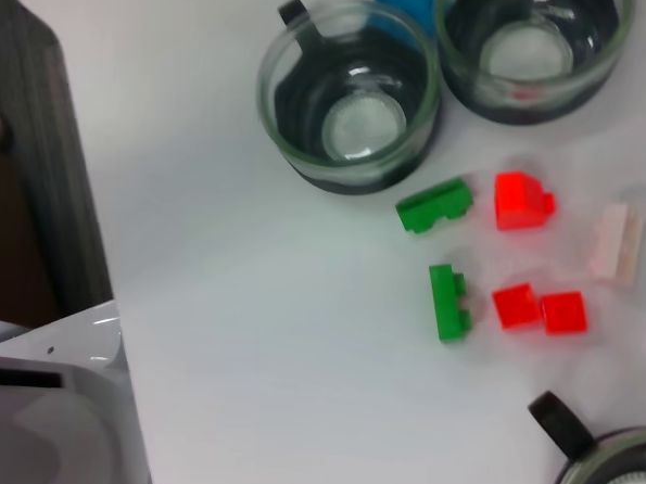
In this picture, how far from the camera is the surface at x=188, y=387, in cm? 30.6 centimeters
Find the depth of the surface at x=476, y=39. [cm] 30.9 centimeters
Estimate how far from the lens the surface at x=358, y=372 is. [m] 0.289 meters
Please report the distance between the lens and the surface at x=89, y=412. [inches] 32.3 inches
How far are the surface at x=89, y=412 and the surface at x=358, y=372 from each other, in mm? 629 millimeters
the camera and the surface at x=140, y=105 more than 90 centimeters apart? nope
